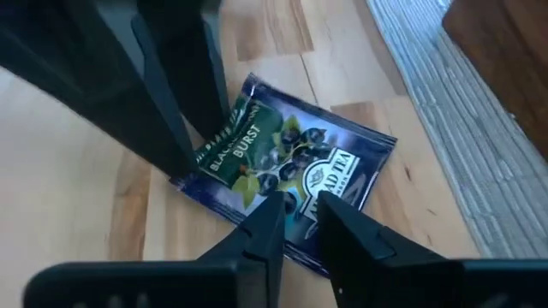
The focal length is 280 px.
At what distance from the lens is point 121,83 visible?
0.265 ft

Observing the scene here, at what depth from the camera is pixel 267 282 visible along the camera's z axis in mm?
62

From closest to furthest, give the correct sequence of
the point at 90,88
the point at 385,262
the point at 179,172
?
the point at 385,262
the point at 90,88
the point at 179,172

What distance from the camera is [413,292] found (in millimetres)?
46

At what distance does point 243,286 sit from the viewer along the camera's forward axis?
3.8 cm

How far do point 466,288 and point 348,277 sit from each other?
1.62 inches

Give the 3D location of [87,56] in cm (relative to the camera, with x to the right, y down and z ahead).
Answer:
(-5.3, -2.7, 7.7)

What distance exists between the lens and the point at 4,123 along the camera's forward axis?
0.459ft

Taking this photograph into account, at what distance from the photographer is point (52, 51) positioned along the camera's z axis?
0.075 m

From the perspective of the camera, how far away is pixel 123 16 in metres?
0.073

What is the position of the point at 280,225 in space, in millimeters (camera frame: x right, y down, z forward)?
(0, 21, 84)

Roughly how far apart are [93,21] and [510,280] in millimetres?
99

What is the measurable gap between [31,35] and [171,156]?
0.049 meters

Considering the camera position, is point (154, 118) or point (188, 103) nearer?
point (154, 118)

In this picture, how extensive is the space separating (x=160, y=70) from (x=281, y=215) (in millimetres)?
58

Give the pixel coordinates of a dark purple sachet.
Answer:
(287, 172)

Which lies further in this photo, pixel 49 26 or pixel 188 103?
pixel 188 103

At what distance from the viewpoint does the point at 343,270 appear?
0.255 feet
